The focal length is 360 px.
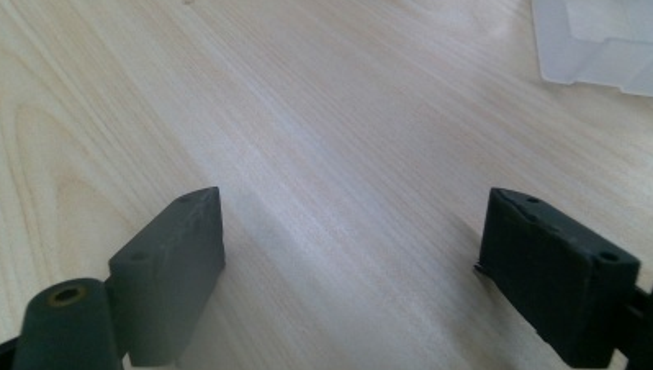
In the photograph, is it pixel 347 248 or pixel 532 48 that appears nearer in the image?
pixel 347 248

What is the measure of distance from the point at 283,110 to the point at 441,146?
5.8 centimetres

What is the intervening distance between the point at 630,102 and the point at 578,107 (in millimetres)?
21

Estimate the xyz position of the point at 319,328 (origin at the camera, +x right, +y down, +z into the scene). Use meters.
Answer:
(-0.002, 0.038, 0.095)

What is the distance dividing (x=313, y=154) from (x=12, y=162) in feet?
0.339

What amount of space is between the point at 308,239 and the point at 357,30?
98 mm

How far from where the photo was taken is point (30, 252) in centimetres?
10.4

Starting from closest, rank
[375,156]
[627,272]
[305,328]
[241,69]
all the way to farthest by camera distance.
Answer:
[627,272], [305,328], [375,156], [241,69]

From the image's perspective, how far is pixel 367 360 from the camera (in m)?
0.091

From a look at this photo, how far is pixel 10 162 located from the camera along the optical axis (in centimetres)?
12.0

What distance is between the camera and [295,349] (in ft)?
0.302

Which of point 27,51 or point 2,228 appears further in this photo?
point 27,51

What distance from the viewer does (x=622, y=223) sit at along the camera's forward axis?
11.1 cm

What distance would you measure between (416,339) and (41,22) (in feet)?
0.661

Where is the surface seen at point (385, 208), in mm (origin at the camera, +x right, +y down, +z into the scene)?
(19, 8, 113)

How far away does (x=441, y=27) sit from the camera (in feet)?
0.514

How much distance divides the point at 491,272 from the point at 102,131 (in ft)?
0.448

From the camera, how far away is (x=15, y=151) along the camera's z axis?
0.122m

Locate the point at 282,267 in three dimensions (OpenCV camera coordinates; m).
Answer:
(-0.013, 0.024, 0.103)

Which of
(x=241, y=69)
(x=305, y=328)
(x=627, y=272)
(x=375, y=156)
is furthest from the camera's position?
(x=241, y=69)

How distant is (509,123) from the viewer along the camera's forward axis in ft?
0.427

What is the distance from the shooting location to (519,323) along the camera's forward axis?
0.096 meters

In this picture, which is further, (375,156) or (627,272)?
(375,156)
